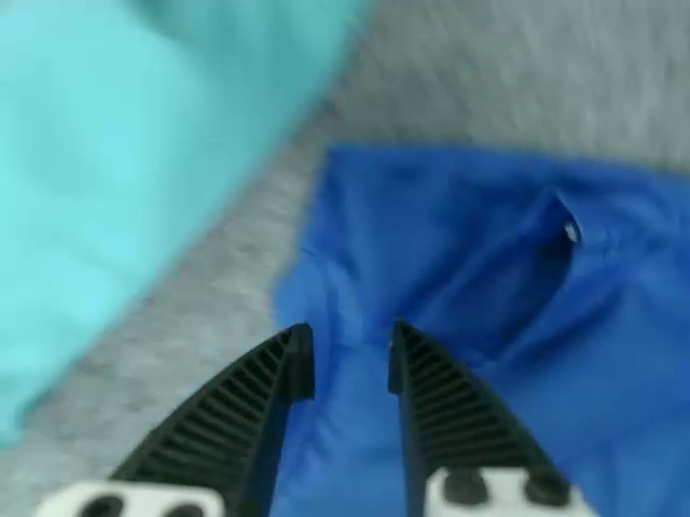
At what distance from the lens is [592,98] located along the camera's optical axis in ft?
0.66

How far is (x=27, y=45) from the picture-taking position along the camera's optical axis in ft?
0.48

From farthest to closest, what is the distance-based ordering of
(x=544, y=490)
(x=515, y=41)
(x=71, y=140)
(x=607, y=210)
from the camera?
(x=515, y=41)
(x=607, y=210)
(x=71, y=140)
(x=544, y=490)

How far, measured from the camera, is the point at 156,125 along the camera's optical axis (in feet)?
0.53

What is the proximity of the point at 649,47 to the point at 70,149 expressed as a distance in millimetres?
223

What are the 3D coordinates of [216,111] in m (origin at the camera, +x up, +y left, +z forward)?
(0.052, 0.044, 0.170)

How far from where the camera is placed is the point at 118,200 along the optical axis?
0.17m

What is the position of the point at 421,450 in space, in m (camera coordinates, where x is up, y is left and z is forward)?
(-0.034, -0.014, 0.088)

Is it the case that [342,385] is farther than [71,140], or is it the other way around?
[342,385]

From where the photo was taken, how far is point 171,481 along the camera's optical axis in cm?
7.9

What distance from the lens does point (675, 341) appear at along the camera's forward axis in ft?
0.59

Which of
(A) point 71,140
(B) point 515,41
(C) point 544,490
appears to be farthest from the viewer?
(B) point 515,41

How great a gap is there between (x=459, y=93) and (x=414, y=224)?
5.9cm

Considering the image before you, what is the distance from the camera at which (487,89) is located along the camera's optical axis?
202mm

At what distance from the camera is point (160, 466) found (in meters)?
0.08

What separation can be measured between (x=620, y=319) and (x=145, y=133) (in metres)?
0.18

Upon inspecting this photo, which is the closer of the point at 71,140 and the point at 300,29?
the point at 71,140

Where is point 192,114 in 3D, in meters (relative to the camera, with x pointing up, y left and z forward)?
(0.049, 0.051, 0.165)

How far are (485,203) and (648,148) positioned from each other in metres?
0.07

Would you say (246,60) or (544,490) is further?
(246,60)

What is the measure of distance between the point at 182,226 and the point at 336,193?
2.51 inches

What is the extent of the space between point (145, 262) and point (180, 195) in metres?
0.03

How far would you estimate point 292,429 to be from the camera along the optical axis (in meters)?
0.21
